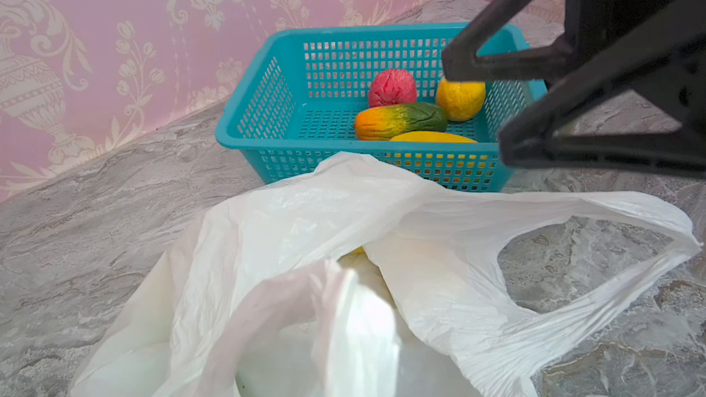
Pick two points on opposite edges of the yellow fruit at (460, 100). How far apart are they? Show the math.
Actual span ≈ 6.3 cm
Opposite edges: (436, 98), (483, 103)
Span in pixels = √((483 − 436)² + (103 − 98)²) = 47 px
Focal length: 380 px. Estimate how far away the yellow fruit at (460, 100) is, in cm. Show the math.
Depth = focal length × actual span ÷ span in pixels = 380 × 6.3 ÷ 47 = 50.9 cm
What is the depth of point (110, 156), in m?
0.59
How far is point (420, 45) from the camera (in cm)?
54.4
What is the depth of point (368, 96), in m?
0.55
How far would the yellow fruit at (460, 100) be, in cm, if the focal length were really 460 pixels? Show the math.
Depth = focal length × actual span ÷ span in pixels = 460 × 6.3 ÷ 47 = 61.7 cm
